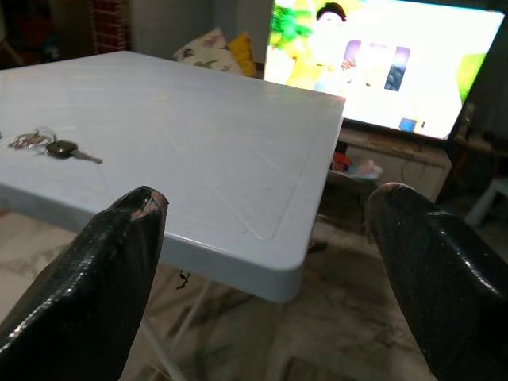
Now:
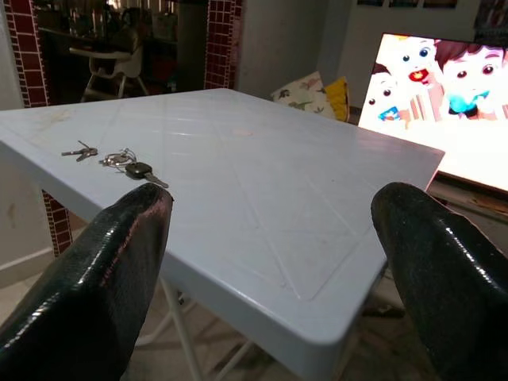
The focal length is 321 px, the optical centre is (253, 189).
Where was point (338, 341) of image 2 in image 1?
[301, 265]
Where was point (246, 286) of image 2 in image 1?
[212, 239]
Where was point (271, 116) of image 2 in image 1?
[184, 77]
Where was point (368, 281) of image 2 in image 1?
[312, 214]
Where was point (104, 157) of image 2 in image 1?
[13, 139]
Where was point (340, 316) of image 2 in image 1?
[297, 246]
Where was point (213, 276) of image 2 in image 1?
[179, 236]
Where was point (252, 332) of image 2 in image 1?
[226, 276]
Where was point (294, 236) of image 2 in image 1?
[241, 188]
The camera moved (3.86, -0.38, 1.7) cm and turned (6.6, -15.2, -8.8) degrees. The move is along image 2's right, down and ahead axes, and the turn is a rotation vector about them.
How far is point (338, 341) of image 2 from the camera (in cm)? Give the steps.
Match in image 1: (301, 265)
Lens distortion: small
Corrected for the turn = (301, 265) rotated by (-6.6, 15.2, 8.8) degrees = (380, 327)
Shift in x = 380 - 338 = 42 px
Pixels from centre = 380 - 253 = 127 px
Depth = (focal length · move right - pixels from centre · move ahead) / shift = (321 · 3.86 - 127 · 1.7) / 42 = (1239.06 - 215.9) / 42 = 1023.16 / 42 = 24.4 cm
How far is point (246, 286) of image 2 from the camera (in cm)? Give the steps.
Match in image 1: (212, 239)
Lens distortion: small
Corrected for the turn = (212, 239) rotated by (-6.6, 15.2, 8.8) degrees = (287, 277)
Shift in x = 287 - 246 = 41 px
Pixels from centre = 287 - 253 = 34 px
Depth = (focal length · move right - pixels from centre · move ahead) / shift = (321 · 3.86 - 34 · 1.7) / 41 = (1239.06 - 57.8) / 41 = 1181.26 / 41 = 28.8 cm
